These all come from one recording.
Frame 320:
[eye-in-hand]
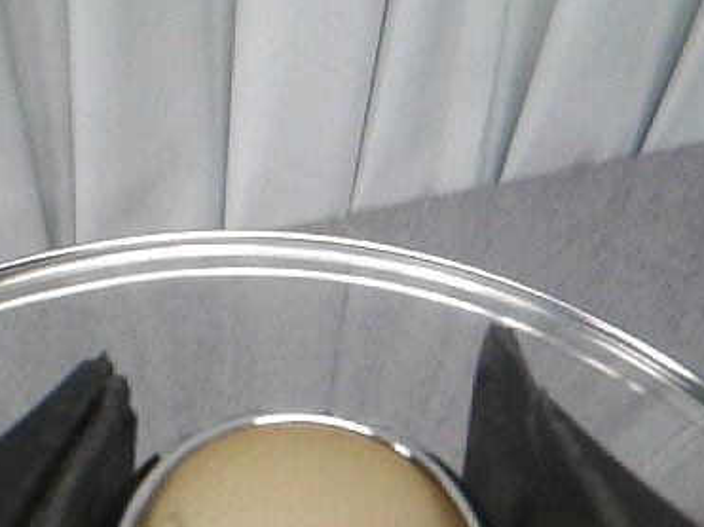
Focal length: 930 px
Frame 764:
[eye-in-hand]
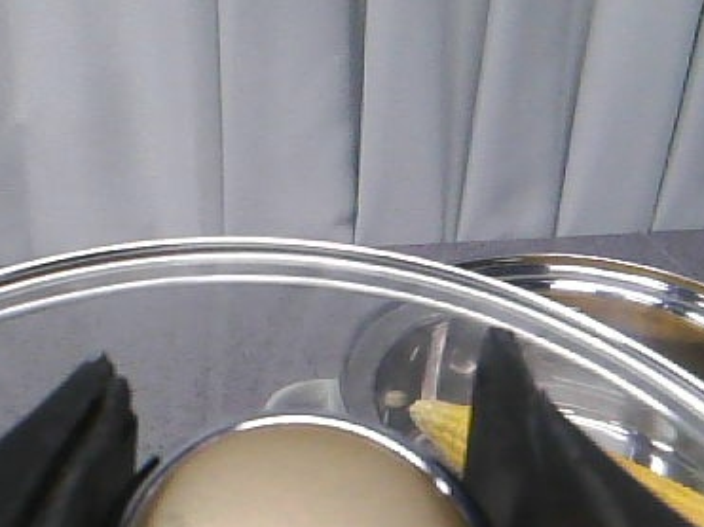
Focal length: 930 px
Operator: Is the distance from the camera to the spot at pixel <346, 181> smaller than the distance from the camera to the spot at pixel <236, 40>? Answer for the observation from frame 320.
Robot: Nope.
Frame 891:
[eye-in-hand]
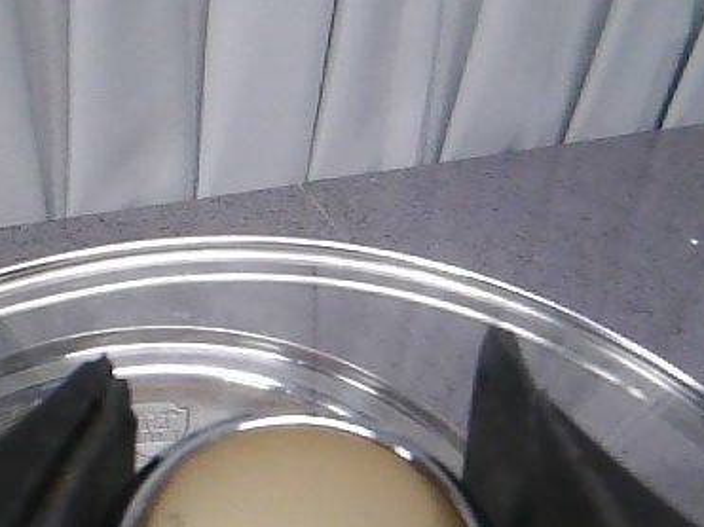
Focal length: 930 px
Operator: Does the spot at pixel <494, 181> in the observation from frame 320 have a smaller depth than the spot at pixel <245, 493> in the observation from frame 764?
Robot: Nope.
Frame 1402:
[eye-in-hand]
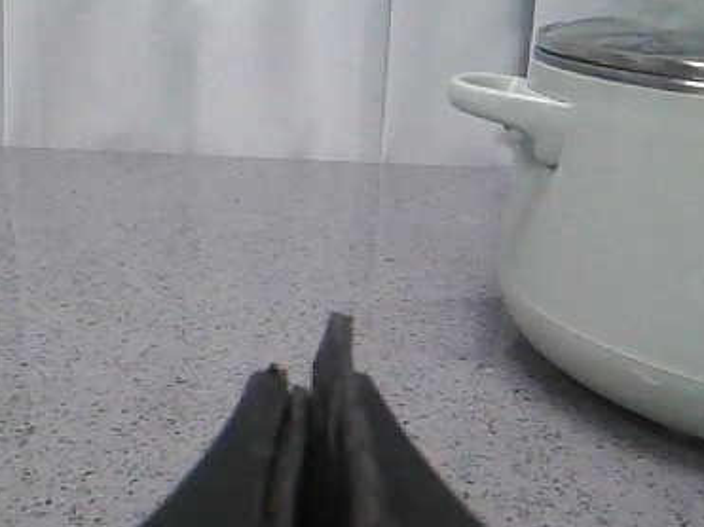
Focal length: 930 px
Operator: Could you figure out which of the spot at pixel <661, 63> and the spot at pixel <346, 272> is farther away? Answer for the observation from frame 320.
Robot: The spot at pixel <661, 63>.
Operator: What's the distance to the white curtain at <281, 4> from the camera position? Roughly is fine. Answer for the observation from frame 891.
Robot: About 25 in.
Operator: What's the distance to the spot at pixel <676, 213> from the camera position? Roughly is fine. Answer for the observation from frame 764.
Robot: About 35 in.
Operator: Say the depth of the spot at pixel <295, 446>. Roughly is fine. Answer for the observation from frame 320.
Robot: About 4 in.
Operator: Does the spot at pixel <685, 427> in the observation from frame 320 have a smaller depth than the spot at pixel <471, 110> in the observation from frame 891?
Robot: Yep.
